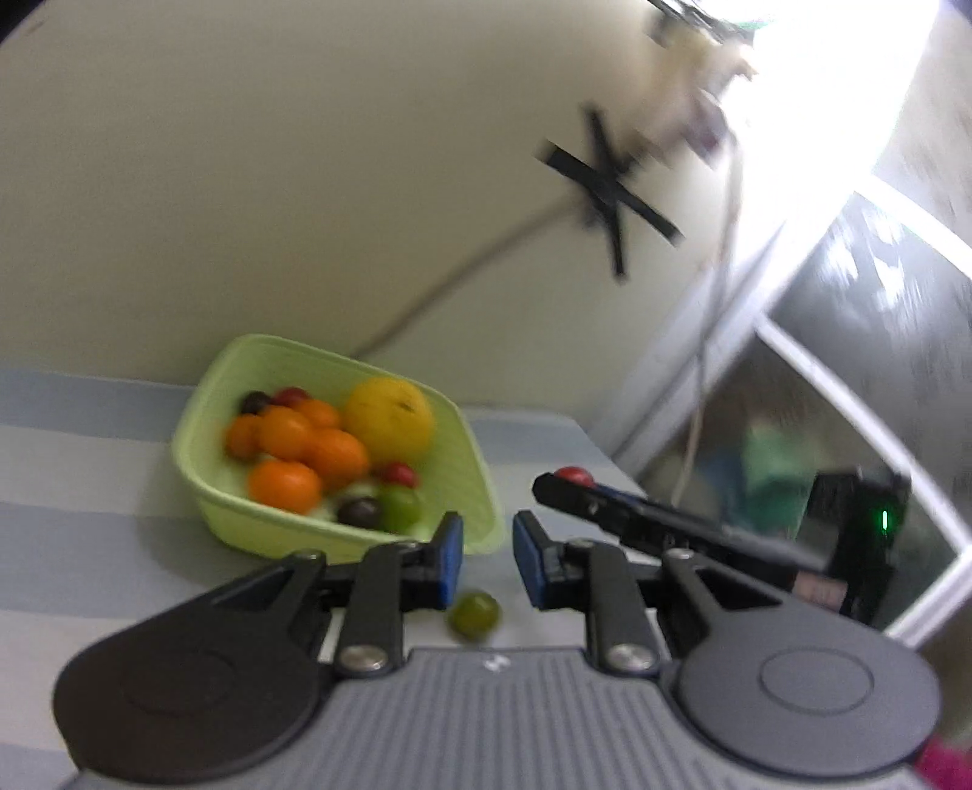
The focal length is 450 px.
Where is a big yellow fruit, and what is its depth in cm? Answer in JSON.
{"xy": [389, 419], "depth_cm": 28.0}
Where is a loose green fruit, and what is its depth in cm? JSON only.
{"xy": [475, 614], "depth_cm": 22.5}
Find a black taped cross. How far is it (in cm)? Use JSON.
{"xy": [608, 183], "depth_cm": 35.5}
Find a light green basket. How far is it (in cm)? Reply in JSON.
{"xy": [231, 517], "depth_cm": 17.2}
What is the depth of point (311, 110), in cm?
20.6
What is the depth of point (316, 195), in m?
0.248
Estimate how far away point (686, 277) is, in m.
0.535
